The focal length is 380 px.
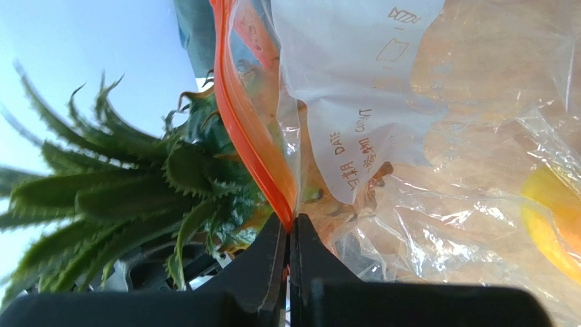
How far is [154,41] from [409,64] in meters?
0.619

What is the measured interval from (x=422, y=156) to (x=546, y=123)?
83mm

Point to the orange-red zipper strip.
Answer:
(248,121)

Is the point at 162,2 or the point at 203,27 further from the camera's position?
the point at 162,2

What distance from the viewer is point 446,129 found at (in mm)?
277

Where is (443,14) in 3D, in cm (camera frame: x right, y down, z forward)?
(10.8, -10.5, 26.8)

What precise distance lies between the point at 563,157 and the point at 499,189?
44mm

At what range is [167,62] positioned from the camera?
777 mm

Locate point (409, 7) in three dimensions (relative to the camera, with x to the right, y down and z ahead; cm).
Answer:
(8.5, -11.2, 27.3)

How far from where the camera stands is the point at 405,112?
0.285 m

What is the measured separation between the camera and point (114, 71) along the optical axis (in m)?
0.761

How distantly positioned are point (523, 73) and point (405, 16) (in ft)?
0.291

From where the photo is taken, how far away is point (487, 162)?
0.261m

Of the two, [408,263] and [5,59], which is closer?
[408,263]

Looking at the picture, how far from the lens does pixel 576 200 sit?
220mm

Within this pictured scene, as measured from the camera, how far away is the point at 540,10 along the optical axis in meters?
0.231

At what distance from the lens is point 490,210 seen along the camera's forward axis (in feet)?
0.875
